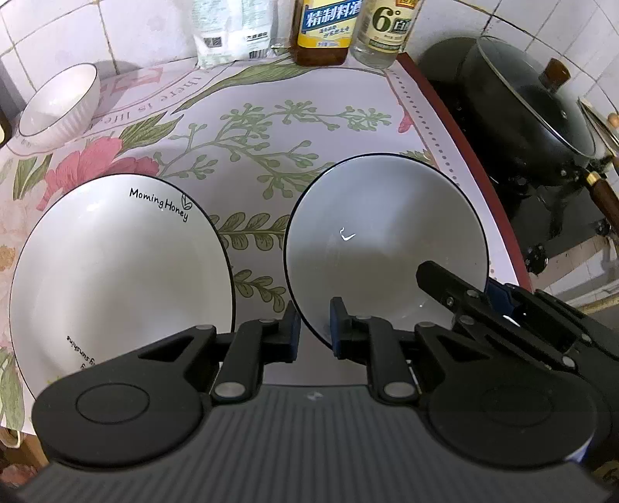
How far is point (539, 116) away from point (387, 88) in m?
0.207

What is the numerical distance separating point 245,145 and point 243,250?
0.110 metres

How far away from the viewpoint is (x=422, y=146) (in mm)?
315

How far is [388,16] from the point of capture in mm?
280

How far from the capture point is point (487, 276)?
0.483ft

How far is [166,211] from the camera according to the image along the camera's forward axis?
7.85 inches

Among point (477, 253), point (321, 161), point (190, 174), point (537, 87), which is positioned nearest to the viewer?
point (477, 253)

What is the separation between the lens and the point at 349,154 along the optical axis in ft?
0.947

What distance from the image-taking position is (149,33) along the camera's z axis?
266 millimetres

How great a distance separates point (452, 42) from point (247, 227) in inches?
19.05

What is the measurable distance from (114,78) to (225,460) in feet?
1.492

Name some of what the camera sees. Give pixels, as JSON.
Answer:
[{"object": "small white ribbed bowl", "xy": [58, 106]}]

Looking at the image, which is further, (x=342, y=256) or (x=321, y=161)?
(x=321, y=161)

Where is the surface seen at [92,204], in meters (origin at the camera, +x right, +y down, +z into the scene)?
(-0.183, -0.028, 0.188)

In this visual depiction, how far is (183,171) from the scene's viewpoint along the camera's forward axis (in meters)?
0.253

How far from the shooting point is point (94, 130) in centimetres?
25.7

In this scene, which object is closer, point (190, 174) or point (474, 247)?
point (474, 247)

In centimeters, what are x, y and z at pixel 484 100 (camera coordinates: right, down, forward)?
(22.7, -18.1, 29.8)
